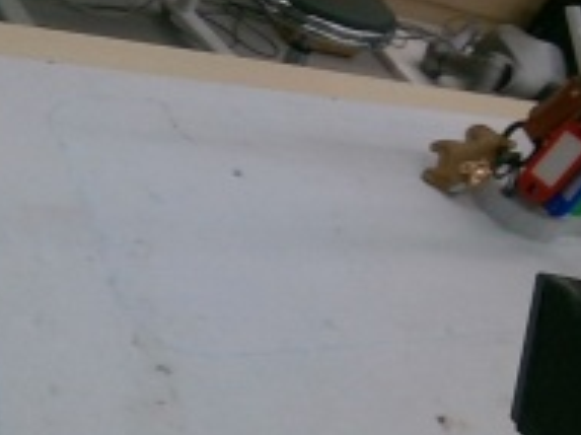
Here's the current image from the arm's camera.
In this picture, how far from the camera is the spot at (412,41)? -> 284.9 centimetres.
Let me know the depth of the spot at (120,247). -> 26.5 centimetres.
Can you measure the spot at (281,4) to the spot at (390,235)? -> 102.1 centimetres.
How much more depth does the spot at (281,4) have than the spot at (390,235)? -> 93.2 centimetres.
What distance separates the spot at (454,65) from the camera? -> 251.6 centimetres.
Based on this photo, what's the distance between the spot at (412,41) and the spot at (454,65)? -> 38.6 centimetres.
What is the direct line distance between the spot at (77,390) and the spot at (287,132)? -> 23.9 centimetres.
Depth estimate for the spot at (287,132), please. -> 40.7 centimetres.
